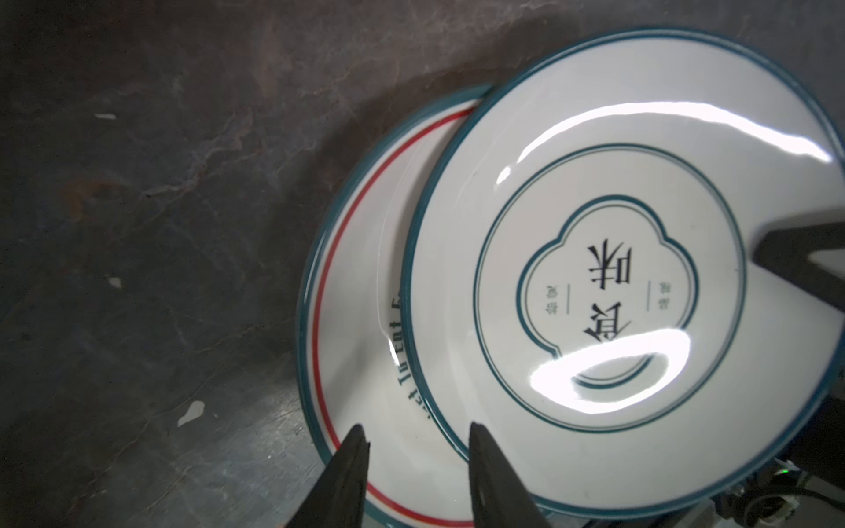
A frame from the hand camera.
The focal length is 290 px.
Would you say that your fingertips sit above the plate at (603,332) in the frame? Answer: No.
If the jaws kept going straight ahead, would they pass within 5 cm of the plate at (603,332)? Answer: no
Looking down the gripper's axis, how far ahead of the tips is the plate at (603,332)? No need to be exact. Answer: Looks like 5 cm.
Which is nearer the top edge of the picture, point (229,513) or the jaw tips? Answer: The jaw tips are nearer the top of the picture than point (229,513).
